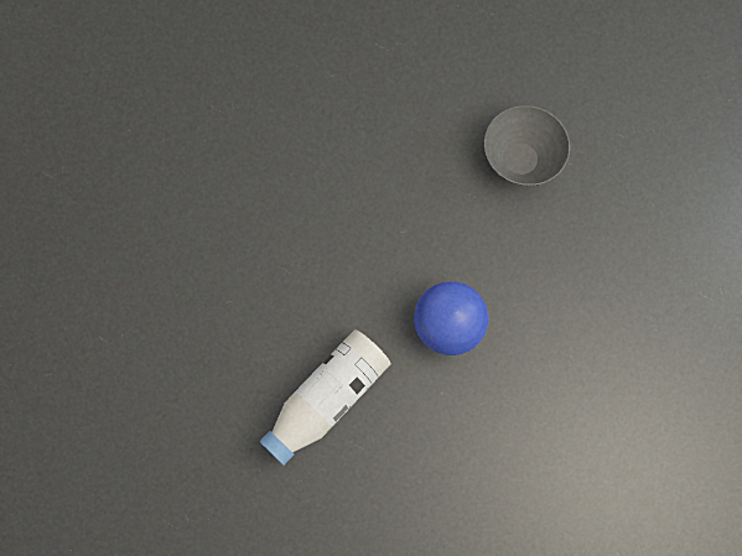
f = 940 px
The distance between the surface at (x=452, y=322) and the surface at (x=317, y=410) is 14.0 centimeters.
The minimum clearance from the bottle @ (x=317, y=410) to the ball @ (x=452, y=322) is 3.5 centimeters.
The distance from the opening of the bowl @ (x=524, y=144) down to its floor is 3.4 centimeters.
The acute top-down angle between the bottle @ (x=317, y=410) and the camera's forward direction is 38 deg.
